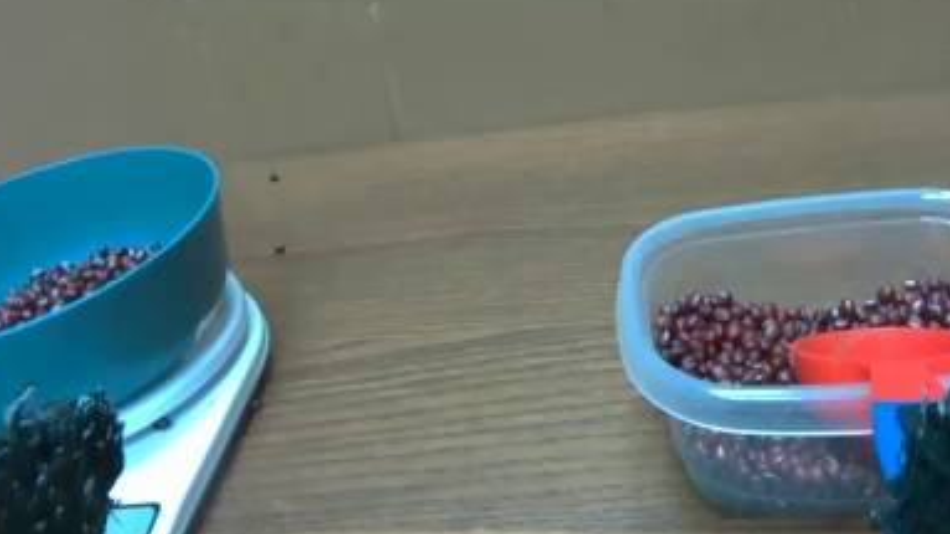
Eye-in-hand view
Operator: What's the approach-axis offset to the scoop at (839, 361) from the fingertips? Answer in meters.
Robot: About 0.150 meters
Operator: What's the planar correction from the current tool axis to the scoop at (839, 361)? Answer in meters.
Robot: 0.110 meters to the right, then 0.111 meters down
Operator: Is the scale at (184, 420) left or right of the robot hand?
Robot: Left
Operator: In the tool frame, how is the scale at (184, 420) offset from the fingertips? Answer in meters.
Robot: 0.146 meters to the left, then 0.183 meters down, then 0.196 meters forward
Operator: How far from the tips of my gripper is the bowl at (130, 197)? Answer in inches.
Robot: About 15.8 inches
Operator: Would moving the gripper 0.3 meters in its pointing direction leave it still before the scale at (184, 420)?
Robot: No
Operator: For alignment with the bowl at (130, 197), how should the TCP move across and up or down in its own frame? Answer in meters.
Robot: 0.212 meters to the left, then 0.134 meters down
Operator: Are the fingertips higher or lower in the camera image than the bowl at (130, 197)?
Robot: Lower
